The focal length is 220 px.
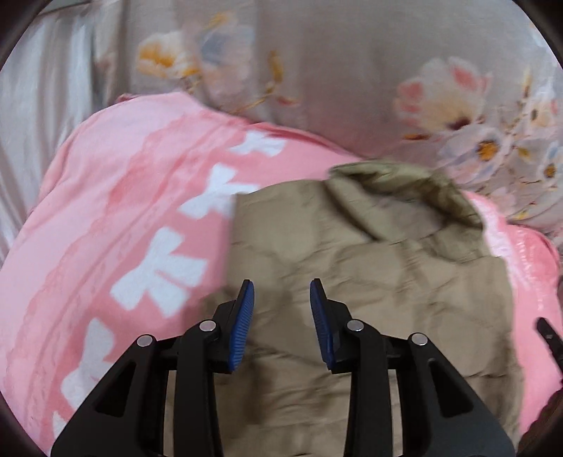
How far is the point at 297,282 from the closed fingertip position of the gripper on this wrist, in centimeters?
7.7

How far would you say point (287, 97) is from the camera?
37.3 cm

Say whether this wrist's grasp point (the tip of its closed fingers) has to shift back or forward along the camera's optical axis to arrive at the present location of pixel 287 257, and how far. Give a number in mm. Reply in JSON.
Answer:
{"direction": "forward", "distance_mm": 93}

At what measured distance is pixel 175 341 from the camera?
69 millimetres

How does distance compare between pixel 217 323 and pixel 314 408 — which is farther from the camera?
pixel 314 408

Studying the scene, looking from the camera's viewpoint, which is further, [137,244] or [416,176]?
[416,176]

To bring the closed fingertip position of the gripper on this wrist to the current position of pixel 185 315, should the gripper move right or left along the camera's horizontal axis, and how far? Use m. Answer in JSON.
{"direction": "left", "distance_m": 0.096}

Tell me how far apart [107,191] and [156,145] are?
11.3cm

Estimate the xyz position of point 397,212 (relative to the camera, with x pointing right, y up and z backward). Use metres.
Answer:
(0.179, 0.023, -0.298)

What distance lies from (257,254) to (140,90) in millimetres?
512

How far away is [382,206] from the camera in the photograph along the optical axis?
0.989 ft

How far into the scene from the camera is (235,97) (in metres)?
0.401

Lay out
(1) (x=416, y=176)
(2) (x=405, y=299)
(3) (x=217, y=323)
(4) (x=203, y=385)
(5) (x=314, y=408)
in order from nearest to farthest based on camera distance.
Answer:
(4) (x=203, y=385) → (3) (x=217, y=323) → (5) (x=314, y=408) → (2) (x=405, y=299) → (1) (x=416, y=176)

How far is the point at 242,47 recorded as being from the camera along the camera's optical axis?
11.57 inches

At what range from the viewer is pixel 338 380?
0.457ft

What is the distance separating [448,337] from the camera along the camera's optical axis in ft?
0.540

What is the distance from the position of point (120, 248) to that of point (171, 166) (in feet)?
0.510

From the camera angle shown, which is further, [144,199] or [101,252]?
[144,199]

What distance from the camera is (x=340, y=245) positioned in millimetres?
244

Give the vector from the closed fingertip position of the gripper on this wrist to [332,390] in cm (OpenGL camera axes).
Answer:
(4.1, -9.6, -0.2)

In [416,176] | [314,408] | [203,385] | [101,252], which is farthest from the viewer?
[416,176]

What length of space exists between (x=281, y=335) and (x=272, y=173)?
0.834 feet

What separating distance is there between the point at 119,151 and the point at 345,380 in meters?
0.434

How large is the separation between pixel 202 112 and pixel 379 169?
384 mm

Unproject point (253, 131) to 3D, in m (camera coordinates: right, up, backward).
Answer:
(-0.059, 0.202, -0.424)

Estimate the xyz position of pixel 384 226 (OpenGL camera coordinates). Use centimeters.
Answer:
(12.9, 0.1, -24.9)

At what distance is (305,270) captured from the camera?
0.215 m
